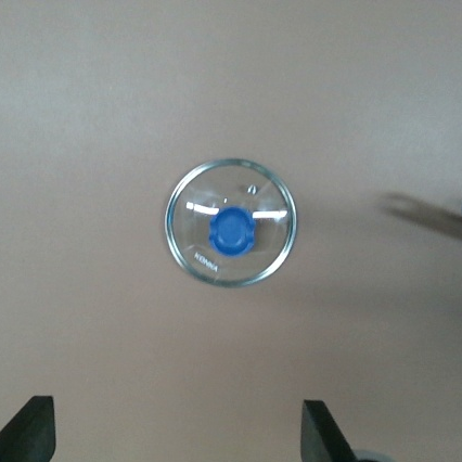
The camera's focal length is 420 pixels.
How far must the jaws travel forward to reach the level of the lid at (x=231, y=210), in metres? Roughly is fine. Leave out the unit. 0.35
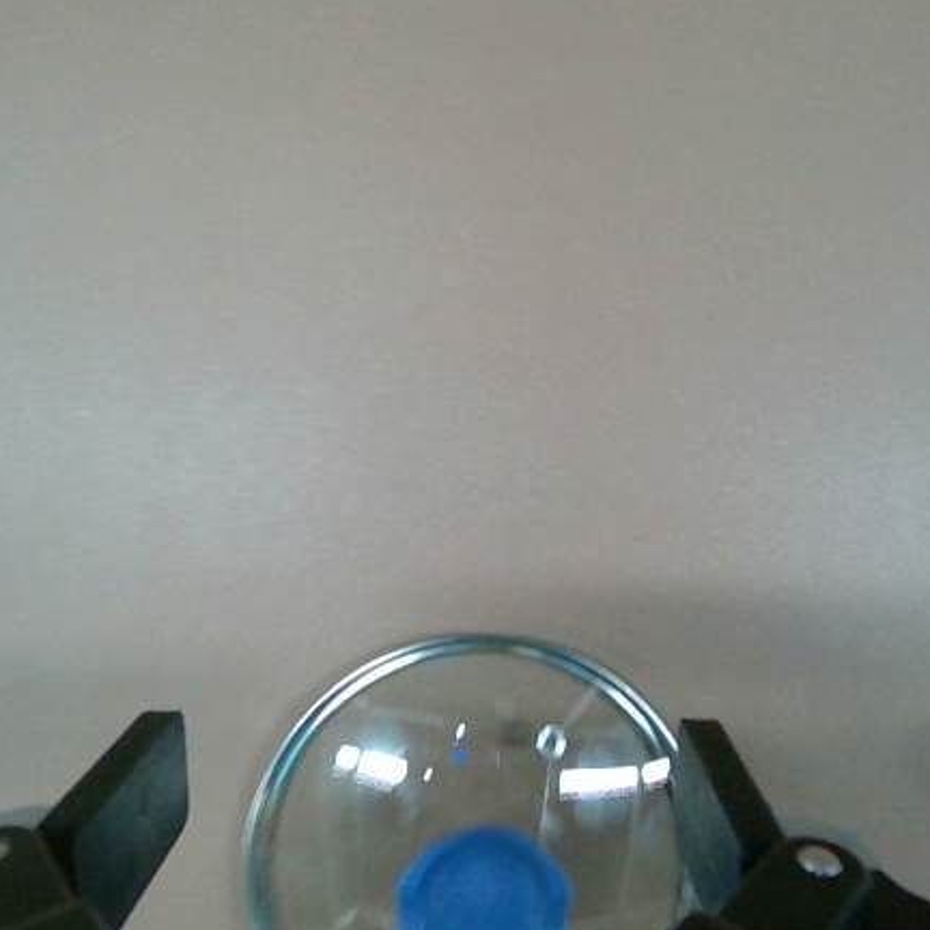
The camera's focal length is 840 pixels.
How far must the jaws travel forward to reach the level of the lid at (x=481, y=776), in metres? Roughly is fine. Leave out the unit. 0.14
